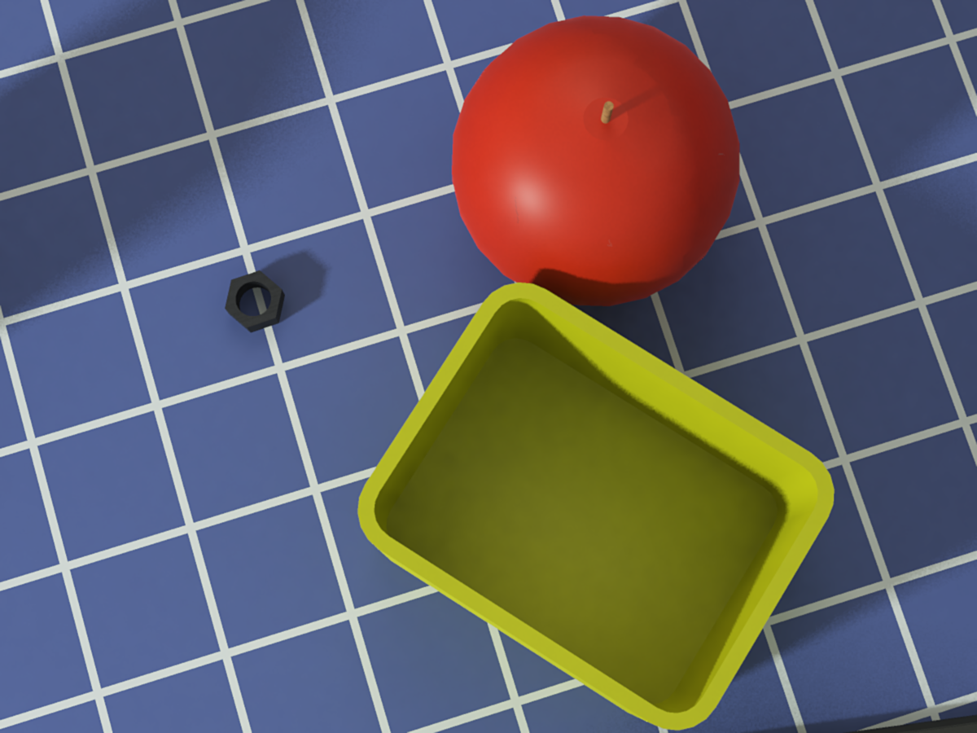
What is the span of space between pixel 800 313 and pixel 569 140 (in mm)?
113

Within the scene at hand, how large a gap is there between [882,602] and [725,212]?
13.1cm

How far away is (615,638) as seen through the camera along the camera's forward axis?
1.524 feet

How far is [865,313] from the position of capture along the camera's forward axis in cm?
48.6

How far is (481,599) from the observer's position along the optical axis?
0.41 meters

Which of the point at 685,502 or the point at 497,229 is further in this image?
the point at 685,502

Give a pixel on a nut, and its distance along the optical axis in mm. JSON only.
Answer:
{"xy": [246, 285], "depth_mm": 480}

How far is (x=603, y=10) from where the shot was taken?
1.649ft

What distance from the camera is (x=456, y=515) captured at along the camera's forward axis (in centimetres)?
47.0

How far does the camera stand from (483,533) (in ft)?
1.54

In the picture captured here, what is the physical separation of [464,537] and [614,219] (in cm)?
11.3

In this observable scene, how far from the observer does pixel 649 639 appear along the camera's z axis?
0.46 metres

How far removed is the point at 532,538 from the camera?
1.540ft

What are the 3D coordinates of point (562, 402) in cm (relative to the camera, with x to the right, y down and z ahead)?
(2.3, 1.1, 47.7)

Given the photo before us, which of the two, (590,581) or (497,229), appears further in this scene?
(590,581)

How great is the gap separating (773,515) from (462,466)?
96 mm

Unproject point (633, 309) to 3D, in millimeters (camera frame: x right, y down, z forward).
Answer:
(45, -18, 485)
